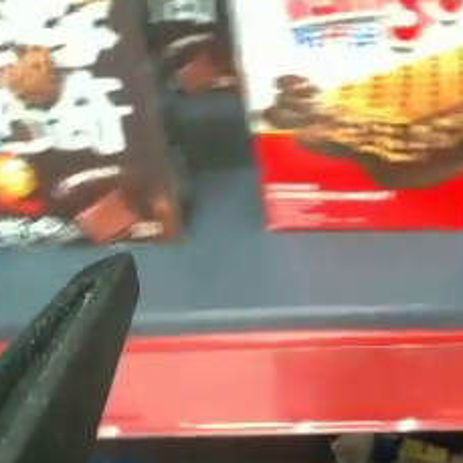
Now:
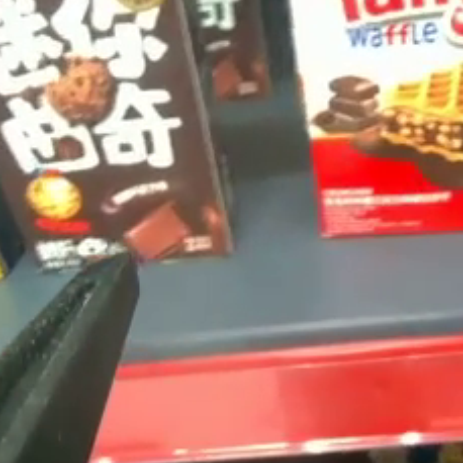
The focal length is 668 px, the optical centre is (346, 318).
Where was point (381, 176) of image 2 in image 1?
[325, 173]
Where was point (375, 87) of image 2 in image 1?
[313, 87]
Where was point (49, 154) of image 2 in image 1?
[7, 135]
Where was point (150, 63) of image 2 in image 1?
[102, 52]
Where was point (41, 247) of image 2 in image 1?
out of view
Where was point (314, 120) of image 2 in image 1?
[261, 115]
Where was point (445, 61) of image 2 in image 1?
[385, 64]
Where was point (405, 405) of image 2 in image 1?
[331, 395]
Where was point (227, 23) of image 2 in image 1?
[205, 16]
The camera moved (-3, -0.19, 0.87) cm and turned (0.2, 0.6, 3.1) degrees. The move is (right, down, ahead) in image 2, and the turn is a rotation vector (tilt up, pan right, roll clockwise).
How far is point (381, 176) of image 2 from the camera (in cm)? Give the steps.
Same point in image 1: (325, 173)
Lens distortion: small
With the camera's turn undone = (325, 173) rotated by (-0.2, -0.6, -3.1) degrees = (310, 177)
Parallax in x = 310 - 381 = -71 px
Pixels from centre = 310 - 346 = -36 px
Depth = (focal length * move right - pixels from centre * move ahead) / parallax = (668 * (-3) - (-36) * 0.87) / (-71) = (-2004 - (-31.32)) / (-71) = -1972.68 / (-71) = 27.8 cm
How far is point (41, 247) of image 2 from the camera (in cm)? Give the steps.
Same point in image 1: out of view, so can't triangulate
Depth: about 29.4 cm
